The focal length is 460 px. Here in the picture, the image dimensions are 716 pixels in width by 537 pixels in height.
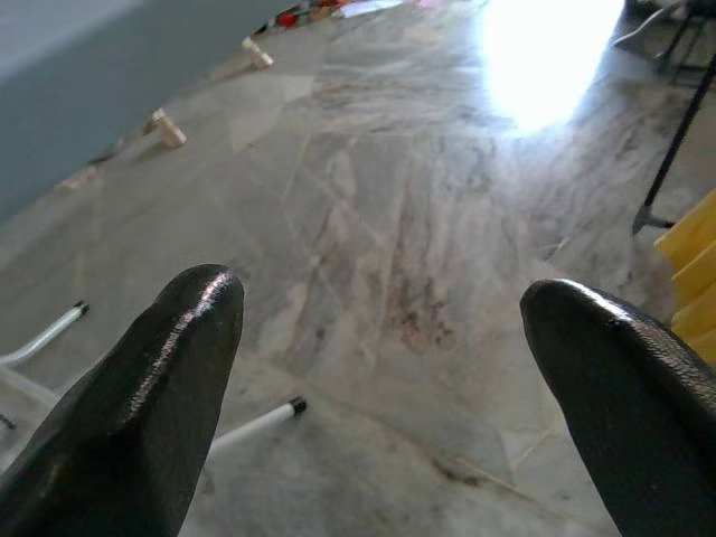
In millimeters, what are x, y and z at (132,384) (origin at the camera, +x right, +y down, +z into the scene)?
(-31, 15, 60)

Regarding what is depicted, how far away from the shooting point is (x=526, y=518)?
70.5 cm

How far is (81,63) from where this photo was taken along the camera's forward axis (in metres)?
0.188

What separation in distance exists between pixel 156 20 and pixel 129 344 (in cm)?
20.5

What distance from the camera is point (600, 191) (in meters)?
1.164

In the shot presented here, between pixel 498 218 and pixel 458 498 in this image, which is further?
pixel 498 218

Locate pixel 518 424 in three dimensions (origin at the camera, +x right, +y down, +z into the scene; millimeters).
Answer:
(272, 275, 801)

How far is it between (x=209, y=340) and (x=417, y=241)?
1010mm

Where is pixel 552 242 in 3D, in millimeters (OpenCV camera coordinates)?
(438, -60, 1061)

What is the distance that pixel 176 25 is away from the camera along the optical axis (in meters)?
0.225

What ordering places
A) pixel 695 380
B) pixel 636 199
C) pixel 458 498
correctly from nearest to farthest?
pixel 695 380
pixel 458 498
pixel 636 199

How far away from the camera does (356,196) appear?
1186 mm

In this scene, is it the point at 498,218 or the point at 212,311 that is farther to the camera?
the point at 498,218

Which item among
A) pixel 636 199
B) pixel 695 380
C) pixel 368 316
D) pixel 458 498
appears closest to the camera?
pixel 695 380

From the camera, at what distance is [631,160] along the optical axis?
1.241 metres

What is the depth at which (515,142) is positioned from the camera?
130.8 cm

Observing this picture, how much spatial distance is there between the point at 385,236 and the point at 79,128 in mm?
913

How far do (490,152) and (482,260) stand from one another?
40.8cm

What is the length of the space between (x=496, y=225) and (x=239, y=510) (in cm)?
80.5

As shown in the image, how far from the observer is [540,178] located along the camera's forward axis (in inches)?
47.53

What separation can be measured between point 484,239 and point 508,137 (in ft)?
1.415

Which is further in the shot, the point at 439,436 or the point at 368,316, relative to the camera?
the point at 368,316

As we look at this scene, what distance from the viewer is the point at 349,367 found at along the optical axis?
0.877 meters
